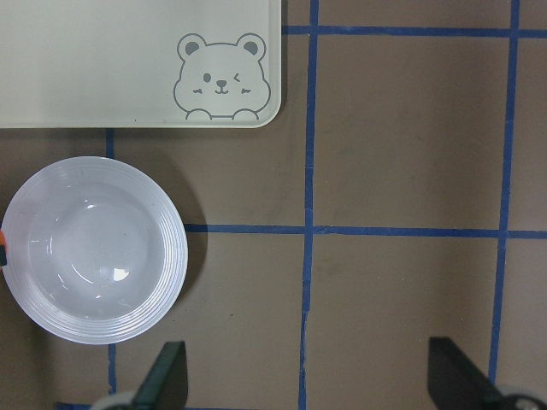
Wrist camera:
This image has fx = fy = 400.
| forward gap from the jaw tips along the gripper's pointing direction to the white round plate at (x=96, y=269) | 32.6 cm |
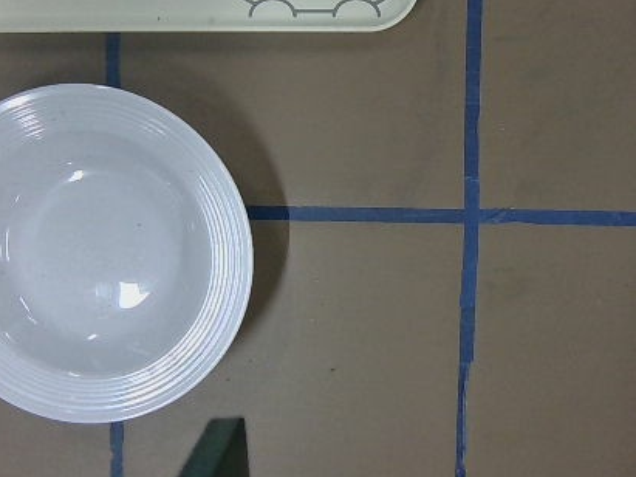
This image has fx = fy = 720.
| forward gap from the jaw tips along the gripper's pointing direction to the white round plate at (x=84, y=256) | 32.8 cm |
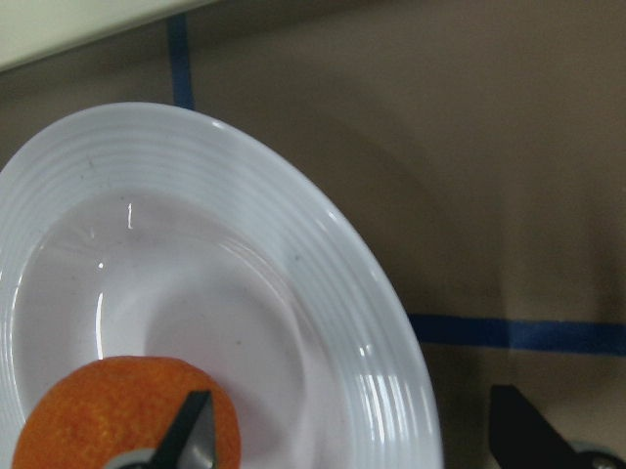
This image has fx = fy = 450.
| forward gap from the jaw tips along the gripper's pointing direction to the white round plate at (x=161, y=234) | 2.1 cm |
